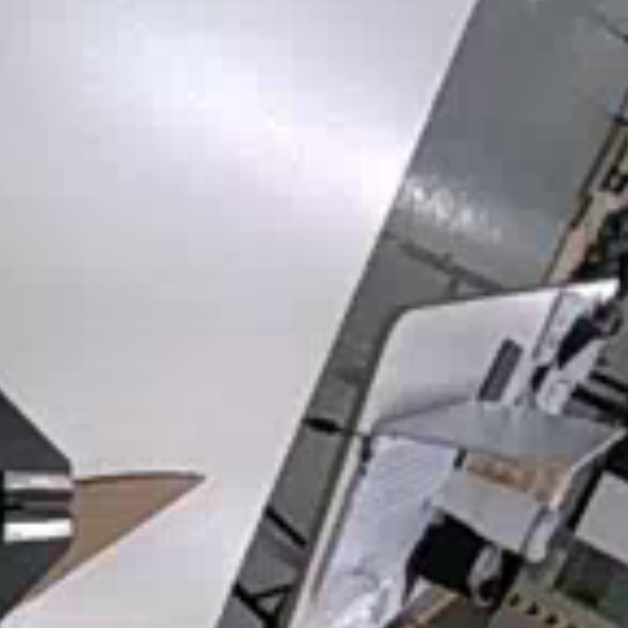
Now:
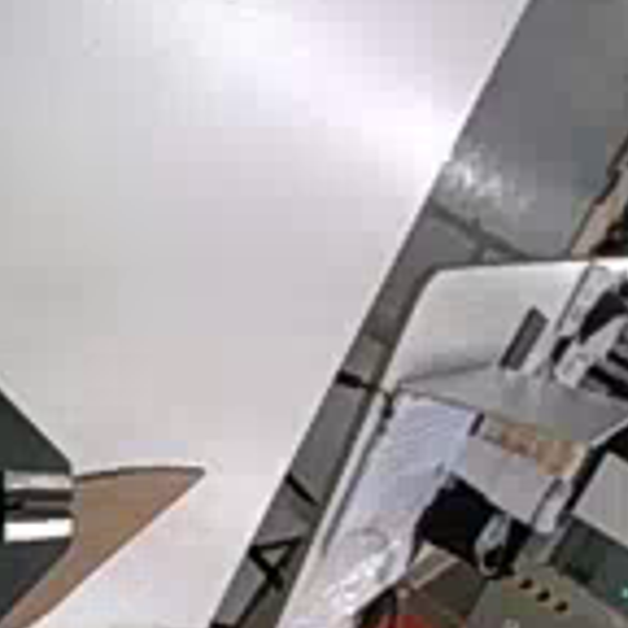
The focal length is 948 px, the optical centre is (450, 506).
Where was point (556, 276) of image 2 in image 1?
[526, 307]
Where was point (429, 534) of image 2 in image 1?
[422, 570]
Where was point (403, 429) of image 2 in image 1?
[383, 470]
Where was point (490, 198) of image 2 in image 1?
[463, 231]
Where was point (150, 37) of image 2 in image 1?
[70, 121]
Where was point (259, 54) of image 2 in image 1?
[184, 127]
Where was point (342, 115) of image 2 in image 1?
[276, 176]
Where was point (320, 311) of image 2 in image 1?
[275, 366]
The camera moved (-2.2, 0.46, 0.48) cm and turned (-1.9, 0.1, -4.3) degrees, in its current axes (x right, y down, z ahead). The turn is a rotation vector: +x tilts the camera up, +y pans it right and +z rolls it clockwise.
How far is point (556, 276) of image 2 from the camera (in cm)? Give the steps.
In image 1: (526, 307)
Lens distortion: small
Without the rotation = (526, 307) rotated by (1.9, -0.1, 4.3) degrees = (541, 280)
Shift in x = 541 - 556 = -15 px
Pixels from centre = 541 - 450 = 91 px
Depth = (focal length × move right - pixels from centre × move ahead) / shift = (948 × (-2.2) - 91 × 0.48) / (-15) = (-2085.6 - 43.68) / (-15) = -2129.28 / (-15) = 142.0 cm
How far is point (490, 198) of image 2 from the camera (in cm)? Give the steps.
In image 1: (463, 231)
Lens distortion: small
Without the rotation = (463, 231) rotated by (1.9, -0.1, 4.3) degrees = (483, 198)
Shift in x = 483 - 490 = -7 px, too small to triangulate
Estimated depth ≈ 323.8 cm
